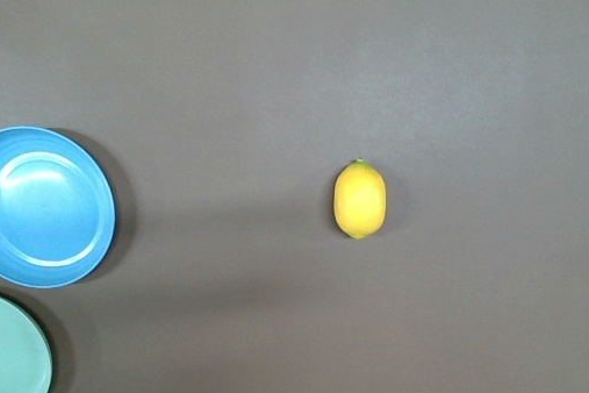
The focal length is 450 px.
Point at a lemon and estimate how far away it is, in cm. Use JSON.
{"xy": [361, 198], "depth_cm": 49.5}
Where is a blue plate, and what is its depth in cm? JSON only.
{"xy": [33, 205], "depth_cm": 55.3}
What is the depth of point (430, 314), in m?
0.582
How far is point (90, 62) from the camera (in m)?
0.527
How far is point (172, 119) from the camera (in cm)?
53.9
